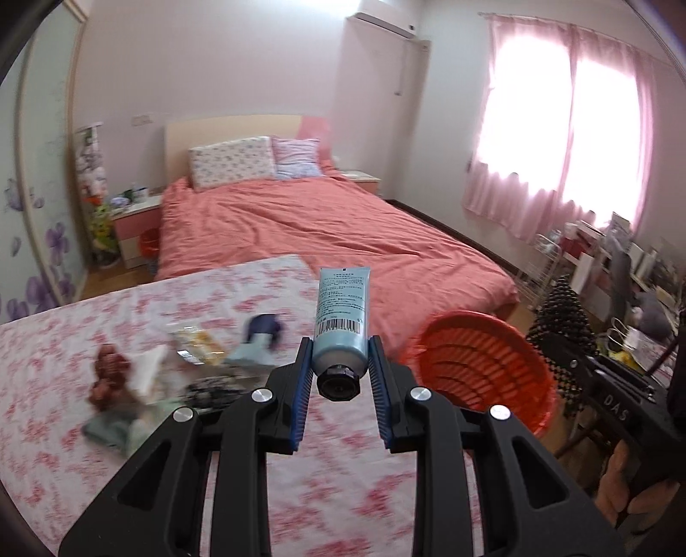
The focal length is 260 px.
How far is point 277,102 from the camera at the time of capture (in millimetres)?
1912

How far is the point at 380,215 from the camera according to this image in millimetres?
1559

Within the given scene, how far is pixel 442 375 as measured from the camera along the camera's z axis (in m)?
0.521

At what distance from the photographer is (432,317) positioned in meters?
0.418

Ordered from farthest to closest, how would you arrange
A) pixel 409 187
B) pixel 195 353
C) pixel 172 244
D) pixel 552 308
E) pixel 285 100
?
1. pixel 409 187
2. pixel 285 100
3. pixel 172 244
4. pixel 195 353
5. pixel 552 308

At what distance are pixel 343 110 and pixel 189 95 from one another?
150.6cm

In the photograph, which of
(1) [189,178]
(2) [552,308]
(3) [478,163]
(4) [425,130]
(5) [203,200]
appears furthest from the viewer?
(4) [425,130]

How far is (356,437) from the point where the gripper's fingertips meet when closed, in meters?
0.171

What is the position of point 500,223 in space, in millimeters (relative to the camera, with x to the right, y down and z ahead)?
(1535, -542, 2185)

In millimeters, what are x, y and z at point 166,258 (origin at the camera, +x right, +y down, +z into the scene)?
(-788, -99, 1005)

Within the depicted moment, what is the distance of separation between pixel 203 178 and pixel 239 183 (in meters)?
0.284

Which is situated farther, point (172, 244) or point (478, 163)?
point (478, 163)

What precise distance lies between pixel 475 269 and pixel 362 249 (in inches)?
21.35

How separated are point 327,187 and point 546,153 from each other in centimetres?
195.1

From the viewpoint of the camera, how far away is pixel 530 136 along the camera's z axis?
5.412 ft

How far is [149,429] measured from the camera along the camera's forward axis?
0.172 m

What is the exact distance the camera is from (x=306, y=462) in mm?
211

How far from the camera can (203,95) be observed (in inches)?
60.12

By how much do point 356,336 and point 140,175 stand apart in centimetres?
235.3

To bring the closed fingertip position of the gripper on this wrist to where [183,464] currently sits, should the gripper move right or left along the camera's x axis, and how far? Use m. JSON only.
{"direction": "left", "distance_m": 0.037}

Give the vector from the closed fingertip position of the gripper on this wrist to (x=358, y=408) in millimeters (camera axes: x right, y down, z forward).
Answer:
(19, 110, 141)

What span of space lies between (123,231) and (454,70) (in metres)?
3.490

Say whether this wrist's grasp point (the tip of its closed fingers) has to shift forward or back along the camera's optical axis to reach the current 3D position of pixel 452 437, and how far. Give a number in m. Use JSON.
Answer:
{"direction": "back", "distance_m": 0.078}

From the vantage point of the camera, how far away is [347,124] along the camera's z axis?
7.904 ft

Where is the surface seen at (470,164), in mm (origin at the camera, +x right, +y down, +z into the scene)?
(1308, -1172, 2281)

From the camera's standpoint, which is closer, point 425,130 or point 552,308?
point 552,308

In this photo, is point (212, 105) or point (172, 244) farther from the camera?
point (212, 105)
